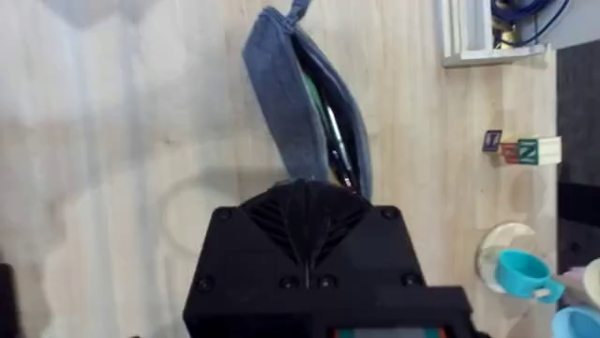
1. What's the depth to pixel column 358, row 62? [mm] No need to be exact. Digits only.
426
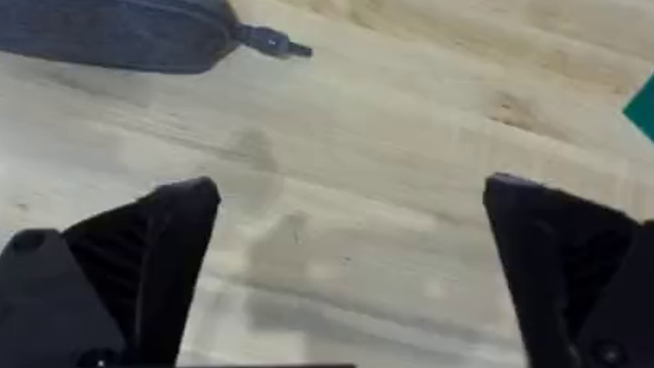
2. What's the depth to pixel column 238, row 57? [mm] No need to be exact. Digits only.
474
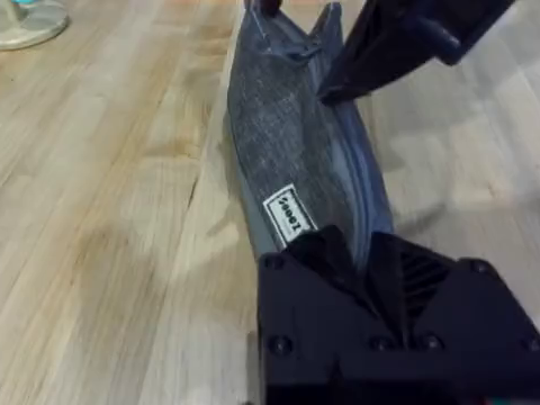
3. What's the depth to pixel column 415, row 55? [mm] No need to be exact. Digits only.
190
